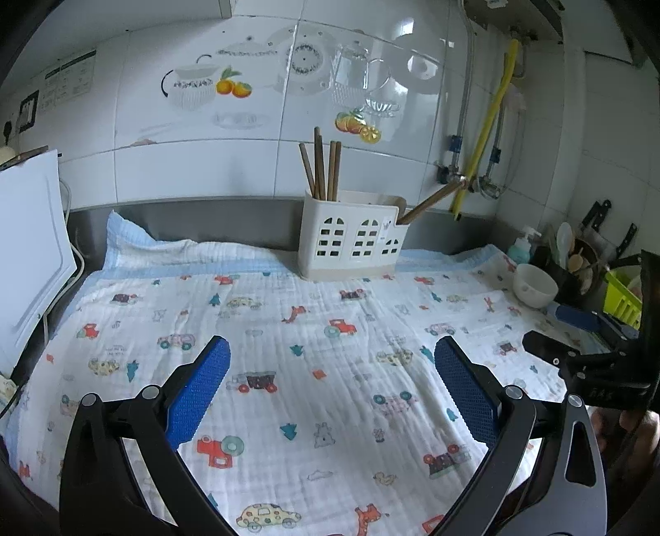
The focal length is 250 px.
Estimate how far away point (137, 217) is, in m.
0.367
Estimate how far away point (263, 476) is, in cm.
15.3
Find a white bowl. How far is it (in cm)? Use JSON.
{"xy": [539, 283], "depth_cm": 46.8}
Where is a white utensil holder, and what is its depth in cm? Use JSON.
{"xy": [351, 235], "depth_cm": 40.5}
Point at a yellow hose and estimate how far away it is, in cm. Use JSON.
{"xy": [470, 168], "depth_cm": 52.8}
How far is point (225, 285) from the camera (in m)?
0.378
